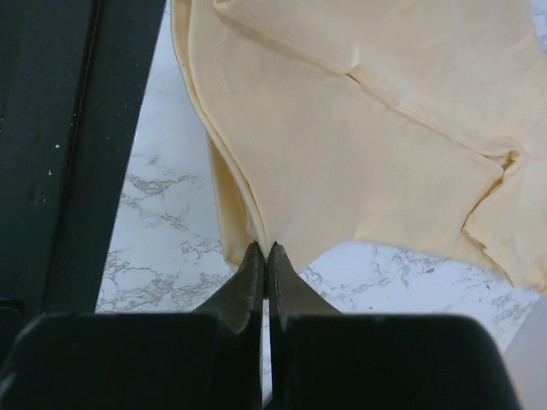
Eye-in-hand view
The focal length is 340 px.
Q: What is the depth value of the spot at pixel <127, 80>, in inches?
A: 9.0
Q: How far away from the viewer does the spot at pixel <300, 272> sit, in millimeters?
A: 352
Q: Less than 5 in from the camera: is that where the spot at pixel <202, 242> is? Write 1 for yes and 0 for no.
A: 0
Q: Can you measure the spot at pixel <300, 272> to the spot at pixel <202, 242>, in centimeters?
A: 11.3
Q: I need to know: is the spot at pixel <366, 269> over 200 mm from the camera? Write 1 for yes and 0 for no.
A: 1
